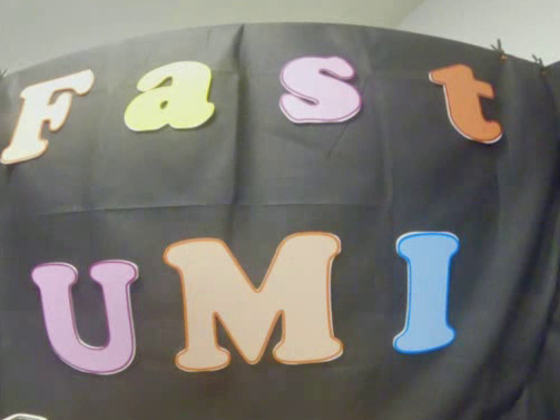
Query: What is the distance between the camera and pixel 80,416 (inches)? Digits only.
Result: 25.1
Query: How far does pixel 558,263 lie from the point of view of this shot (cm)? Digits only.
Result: 83.0
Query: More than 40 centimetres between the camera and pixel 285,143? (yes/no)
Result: yes
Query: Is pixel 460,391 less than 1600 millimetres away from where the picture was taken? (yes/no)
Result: yes
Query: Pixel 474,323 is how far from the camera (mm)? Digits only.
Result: 800
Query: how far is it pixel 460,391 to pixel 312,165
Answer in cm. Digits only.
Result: 76.3
